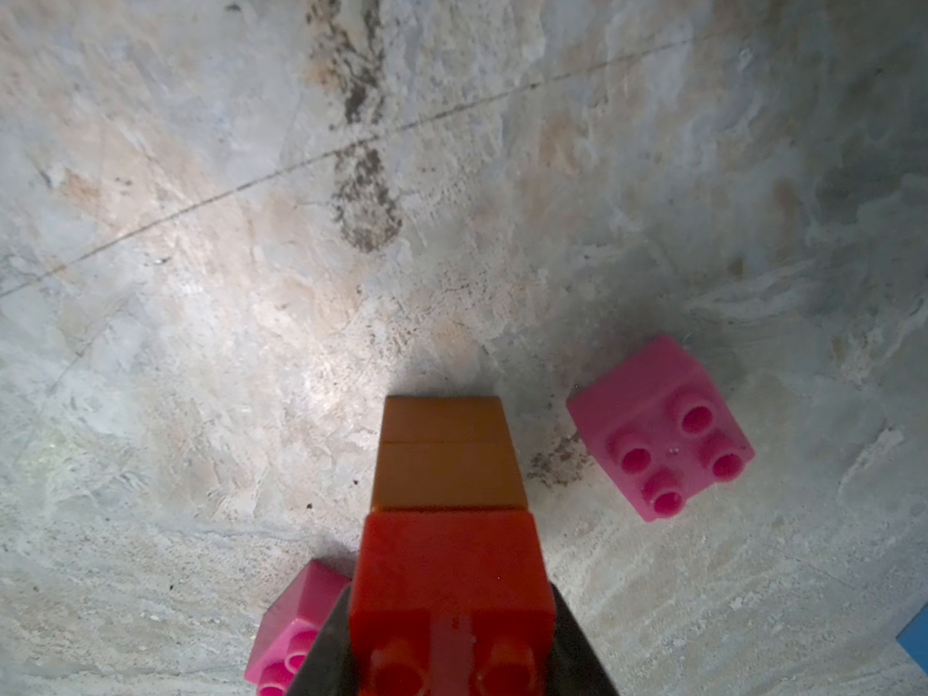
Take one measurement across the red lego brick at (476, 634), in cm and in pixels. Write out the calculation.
Real size ≈ 3.2 cm
Endpoints: (350, 634), (552, 634)
Size in pixels = 552 - 350 = 202 px
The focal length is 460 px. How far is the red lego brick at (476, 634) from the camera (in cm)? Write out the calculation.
Distance from the camera = focal length × real size / size in pixels = 460 × 3.2 / 202 = 7.3 cm
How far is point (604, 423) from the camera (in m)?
0.11
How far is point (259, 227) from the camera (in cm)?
10.4
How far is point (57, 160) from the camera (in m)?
0.10
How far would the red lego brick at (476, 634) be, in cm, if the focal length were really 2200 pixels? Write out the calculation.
Distance from the camera = focal length × real size / size in pixels = 2200 × 3.2 / 202 = 34.9 cm
